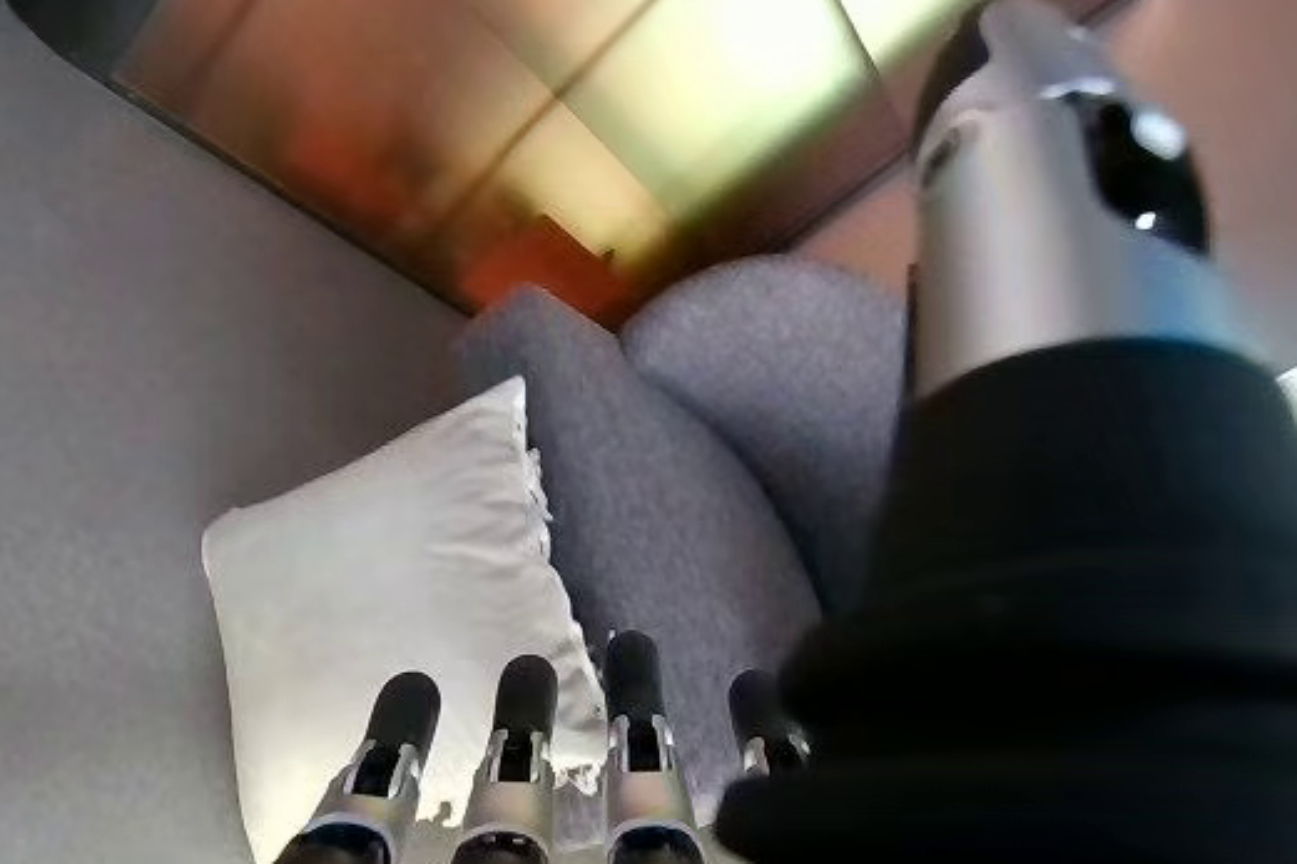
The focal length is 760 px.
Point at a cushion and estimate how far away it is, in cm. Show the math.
Location: (402, 561)
Edges: (227, 665), (558, 581)
Apparent size = √((558 − 227)² + (665 − 581)²) = 341 px
Actual size ≈ 33.7 cm
Depth = focal length × actual size ÷ apparent size = 760 × 33.7 ÷ 341 = 75.1 cm
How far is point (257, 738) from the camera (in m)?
0.71
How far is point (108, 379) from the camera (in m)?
0.88
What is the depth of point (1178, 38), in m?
1.30
